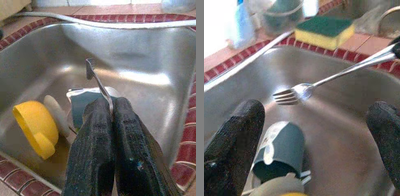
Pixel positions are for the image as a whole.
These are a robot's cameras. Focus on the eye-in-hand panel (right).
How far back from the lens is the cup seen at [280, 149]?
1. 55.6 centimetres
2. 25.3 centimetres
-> 2.
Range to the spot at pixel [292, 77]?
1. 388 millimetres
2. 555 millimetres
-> 1.
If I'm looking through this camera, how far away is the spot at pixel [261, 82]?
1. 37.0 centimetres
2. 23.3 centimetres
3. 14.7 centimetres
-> 1.
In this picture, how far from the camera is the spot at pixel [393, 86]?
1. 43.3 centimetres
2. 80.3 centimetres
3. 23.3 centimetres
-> 3.
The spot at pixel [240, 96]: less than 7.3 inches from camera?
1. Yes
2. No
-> 2.
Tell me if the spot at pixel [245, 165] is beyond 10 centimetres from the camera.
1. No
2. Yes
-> 1.
